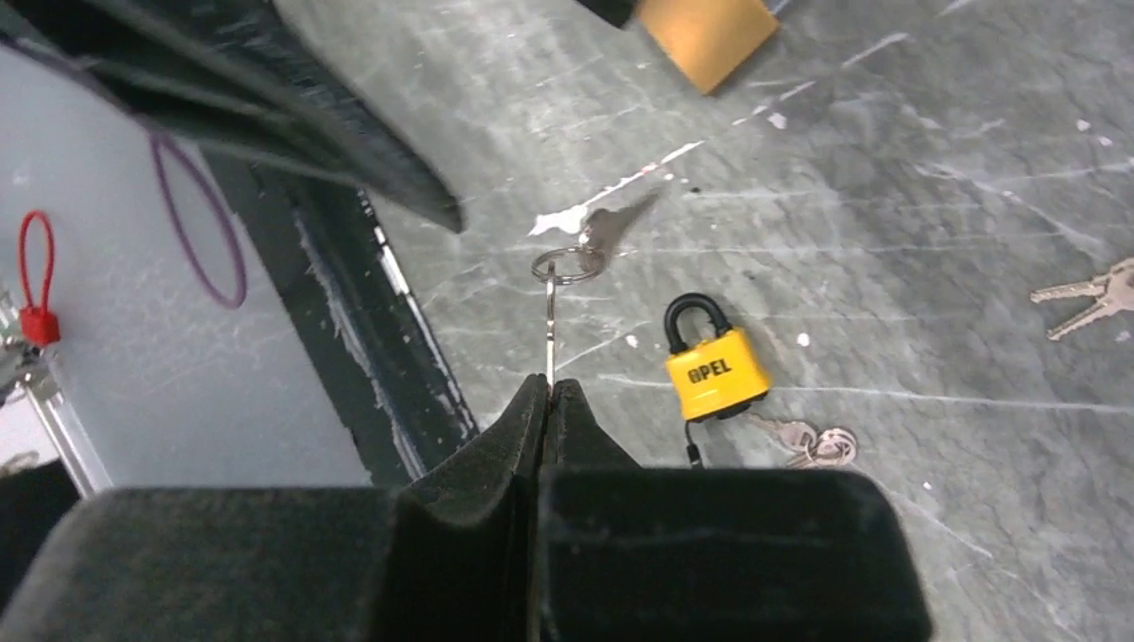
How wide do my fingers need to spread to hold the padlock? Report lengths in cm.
4.3
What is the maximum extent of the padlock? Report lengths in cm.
6.8
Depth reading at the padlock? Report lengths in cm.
30.0
